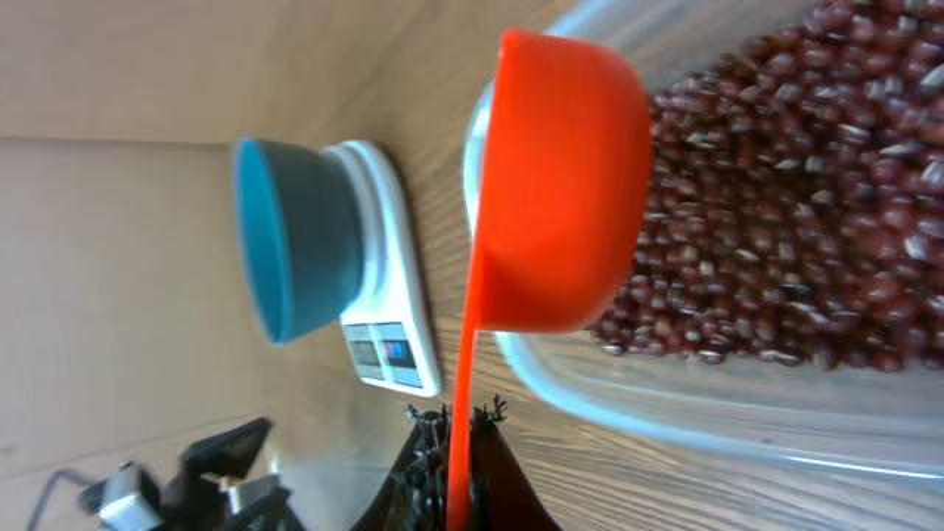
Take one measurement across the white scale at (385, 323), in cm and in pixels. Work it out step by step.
Real size ≈ 21.4 cm
Edges: (351, 140), (397, 390)
Size in the image = √((397 - 351)² + (390 - 140)²) = 254 px
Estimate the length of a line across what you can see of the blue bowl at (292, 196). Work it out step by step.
Real size ≈ 13.8 cm
Edges: (284, 144), (316, 328)
Size in the image = √((316 - 284)² + (328 - 144)²) = 187 px
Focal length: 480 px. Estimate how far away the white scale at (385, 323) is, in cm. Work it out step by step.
Depth = focal length · real size / size in the image = 480 · 21.4 / 254 = 40.4 cm
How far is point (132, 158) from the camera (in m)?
0.940
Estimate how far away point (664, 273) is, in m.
0.161
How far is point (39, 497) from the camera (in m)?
0.862
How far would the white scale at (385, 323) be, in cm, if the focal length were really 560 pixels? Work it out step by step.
Depth = focal length · real size / size in the image = 560 · 21.4 / 254 = 47.2 cm
